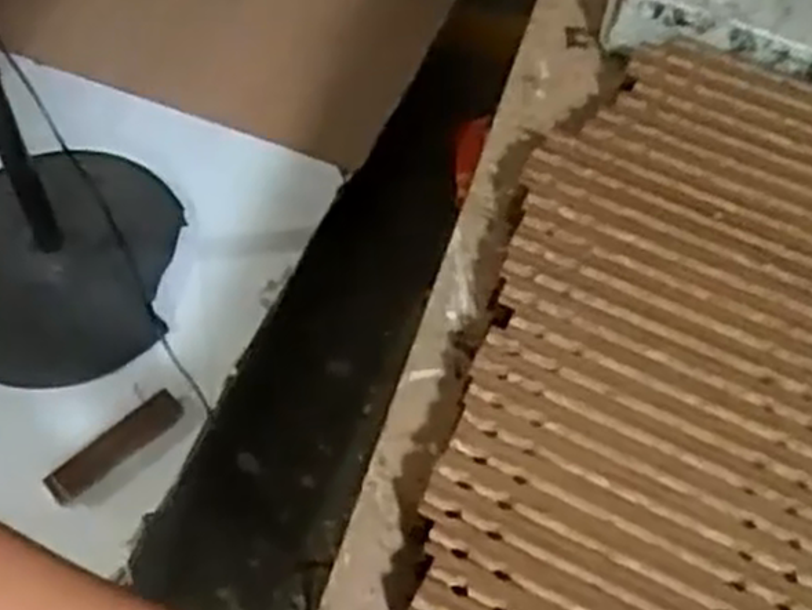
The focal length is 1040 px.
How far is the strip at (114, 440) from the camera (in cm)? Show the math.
Edge pixels: (51, 495), (177, 398)
Actual size ≈ 18.9 cm
Size in pixels = sqrt((177 - 51)^2 + (495 - 398)^2) = 159 px
Distance = focal length * actual size / size in pixels = 1040 * 18.9 / 159 = 123.6 cm
